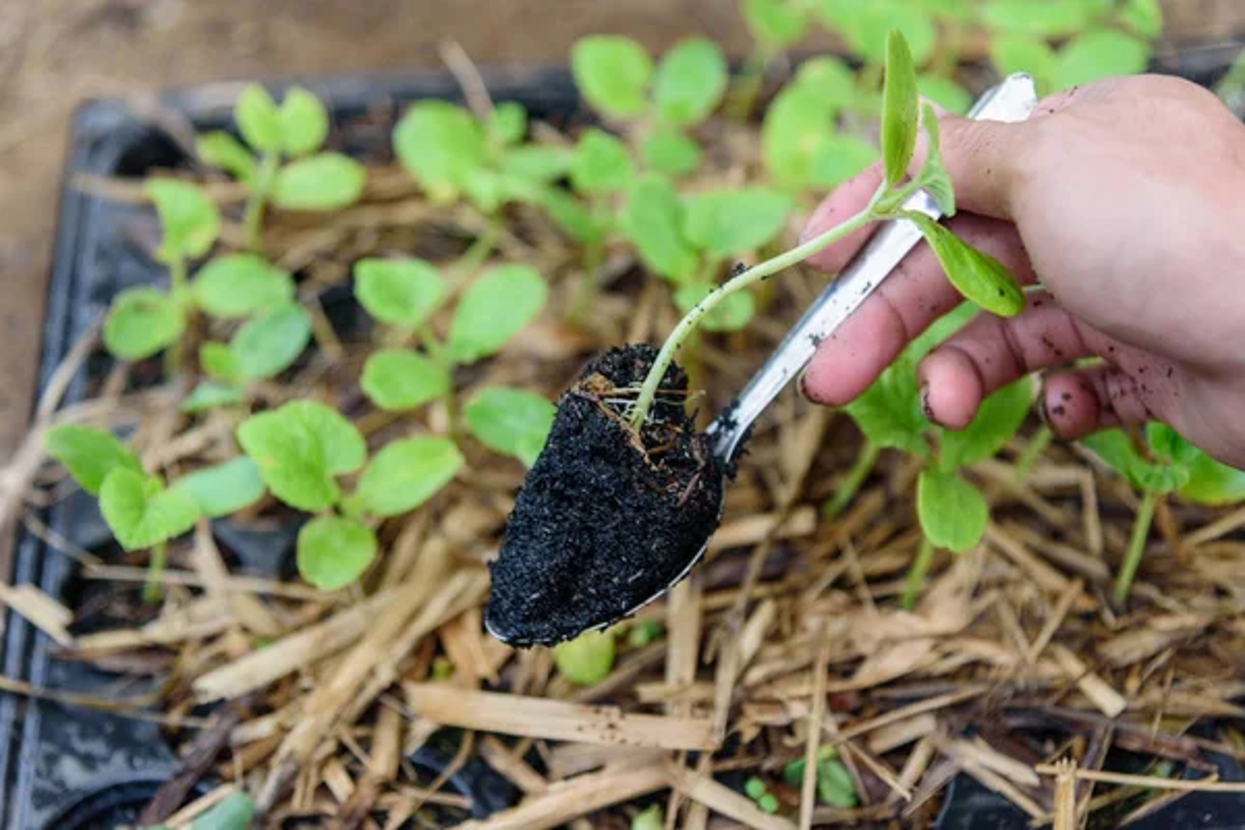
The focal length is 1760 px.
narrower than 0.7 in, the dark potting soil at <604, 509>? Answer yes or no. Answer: No
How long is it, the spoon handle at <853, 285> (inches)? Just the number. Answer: 4.5
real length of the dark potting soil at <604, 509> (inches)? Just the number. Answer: 2.8
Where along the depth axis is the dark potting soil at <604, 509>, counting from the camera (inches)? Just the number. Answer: 15.7
